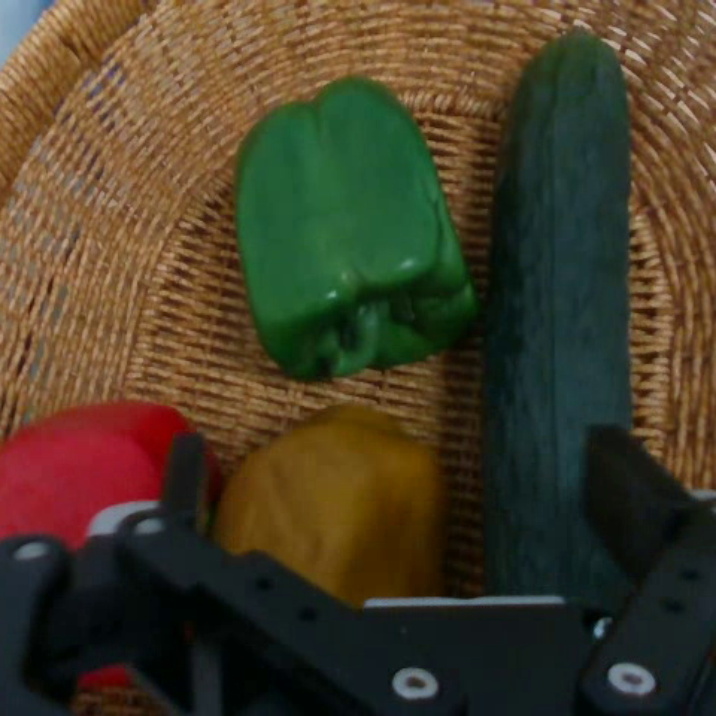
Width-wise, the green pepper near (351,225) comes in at 0.06m.
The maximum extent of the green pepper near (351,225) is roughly 0.09m.
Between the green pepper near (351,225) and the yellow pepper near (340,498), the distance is 0.07m.
